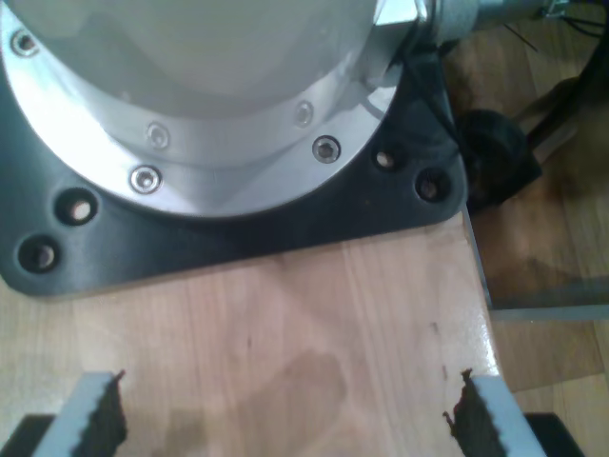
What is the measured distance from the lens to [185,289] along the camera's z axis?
18.2 cm

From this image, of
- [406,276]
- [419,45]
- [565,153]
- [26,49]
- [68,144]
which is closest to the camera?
[26,49]

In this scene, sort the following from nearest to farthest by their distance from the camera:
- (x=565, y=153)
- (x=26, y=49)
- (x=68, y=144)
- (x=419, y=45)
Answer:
(x=26, y=49) < (x=419, y=45) < (x=68, y=144) < (x=565, y=153)

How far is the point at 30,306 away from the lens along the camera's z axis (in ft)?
0.579

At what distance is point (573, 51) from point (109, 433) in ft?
3.893

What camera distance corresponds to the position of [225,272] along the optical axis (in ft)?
0.605

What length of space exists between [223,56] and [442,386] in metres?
0.139

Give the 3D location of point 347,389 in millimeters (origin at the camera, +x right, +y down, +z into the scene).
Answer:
(13, 49, 183)

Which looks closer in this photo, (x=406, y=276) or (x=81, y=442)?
(x=81, y=442)

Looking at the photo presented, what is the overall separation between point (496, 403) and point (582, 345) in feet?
3.177

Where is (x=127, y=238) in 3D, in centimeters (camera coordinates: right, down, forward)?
(-5.4, 0.2, 17.6)

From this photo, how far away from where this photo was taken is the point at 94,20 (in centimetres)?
7.3

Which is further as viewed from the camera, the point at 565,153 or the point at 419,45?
the point at 565,153

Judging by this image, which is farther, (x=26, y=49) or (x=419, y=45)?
(x=419, y=45)

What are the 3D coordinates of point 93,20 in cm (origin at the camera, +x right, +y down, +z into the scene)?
(-2.6, -2.6, 7.3)

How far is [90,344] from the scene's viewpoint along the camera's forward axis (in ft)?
0.580

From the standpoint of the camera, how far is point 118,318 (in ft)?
0.587

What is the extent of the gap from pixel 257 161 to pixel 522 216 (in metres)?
0.975

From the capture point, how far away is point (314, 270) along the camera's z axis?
0.187 meters

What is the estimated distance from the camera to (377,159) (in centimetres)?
17.2

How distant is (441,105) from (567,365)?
90.0cm

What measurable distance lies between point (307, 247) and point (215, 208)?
0.035m

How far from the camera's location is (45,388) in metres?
0.174
